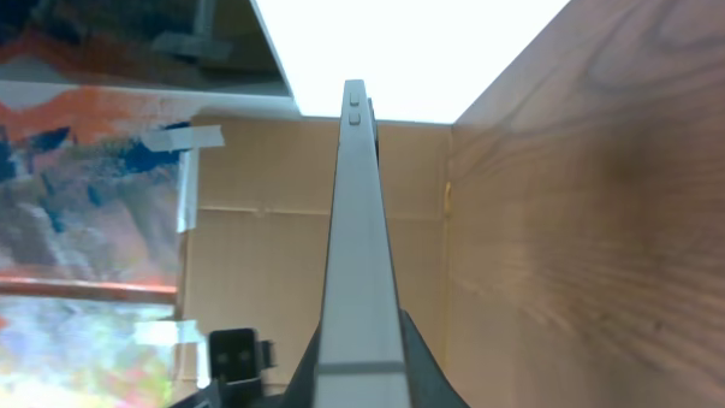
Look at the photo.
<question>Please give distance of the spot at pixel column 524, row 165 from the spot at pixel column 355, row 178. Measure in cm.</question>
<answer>45.7 cm.</answer>
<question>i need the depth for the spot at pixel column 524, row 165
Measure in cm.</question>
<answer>50.5 cm.</answer>
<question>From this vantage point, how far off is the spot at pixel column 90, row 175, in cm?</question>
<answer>89.7 cm.</answer>
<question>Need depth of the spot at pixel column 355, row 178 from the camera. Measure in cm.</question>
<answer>10.2 cm.</answer>
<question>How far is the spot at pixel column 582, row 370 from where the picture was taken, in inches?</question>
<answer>14.3 in.</answer>
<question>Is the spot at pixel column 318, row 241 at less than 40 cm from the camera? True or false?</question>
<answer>False.</answer>
